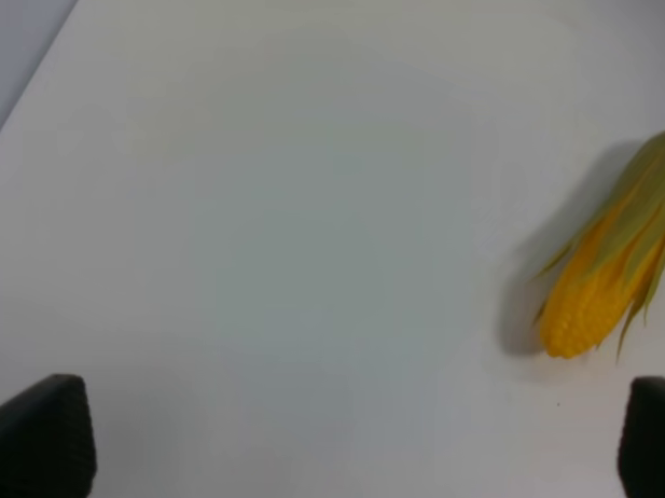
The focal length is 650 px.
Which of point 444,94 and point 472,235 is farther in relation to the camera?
point 444,94

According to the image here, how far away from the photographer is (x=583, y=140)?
1.516ft

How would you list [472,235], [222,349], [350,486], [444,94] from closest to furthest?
[350,486] → [222,349] → [472,235] → [444,94]

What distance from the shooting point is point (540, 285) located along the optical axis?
408 millimetres

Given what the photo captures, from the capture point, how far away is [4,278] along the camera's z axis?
39.8cm

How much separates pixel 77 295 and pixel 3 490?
31.8 cm

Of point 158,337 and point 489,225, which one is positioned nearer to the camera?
point 158,337

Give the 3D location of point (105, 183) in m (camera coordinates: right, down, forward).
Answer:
(-0.150, -0.043, 0.436)

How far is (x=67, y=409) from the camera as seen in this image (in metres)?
0.112

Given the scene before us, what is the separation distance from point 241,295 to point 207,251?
39 mm

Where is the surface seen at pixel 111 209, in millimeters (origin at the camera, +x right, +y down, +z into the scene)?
(-143, -25, 426)

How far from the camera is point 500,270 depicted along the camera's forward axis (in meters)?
0.413

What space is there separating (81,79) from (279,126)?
148 mm

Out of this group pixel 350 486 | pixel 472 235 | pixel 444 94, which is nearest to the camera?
pixel 350 486

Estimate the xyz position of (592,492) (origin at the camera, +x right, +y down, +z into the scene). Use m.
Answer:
(0.137, 0.128, 0.346)

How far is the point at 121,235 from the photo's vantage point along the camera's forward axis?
41.6 centimetres

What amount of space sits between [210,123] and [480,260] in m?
0.208

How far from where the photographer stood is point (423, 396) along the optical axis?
36.9 cm

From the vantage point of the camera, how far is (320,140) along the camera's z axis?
457mm

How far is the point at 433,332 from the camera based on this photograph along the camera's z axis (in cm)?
38.9

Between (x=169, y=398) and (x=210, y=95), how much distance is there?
0.725 ft

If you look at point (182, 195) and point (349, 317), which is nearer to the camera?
point (349, 317)

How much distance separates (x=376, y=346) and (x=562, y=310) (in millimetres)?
105
